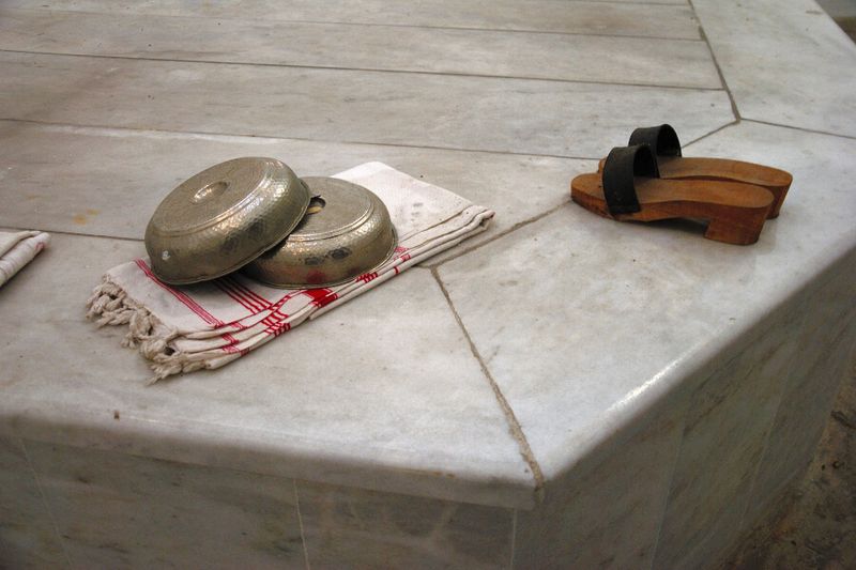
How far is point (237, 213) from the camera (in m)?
1.190
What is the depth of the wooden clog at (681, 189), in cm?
137.5
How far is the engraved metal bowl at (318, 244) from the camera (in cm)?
122.7
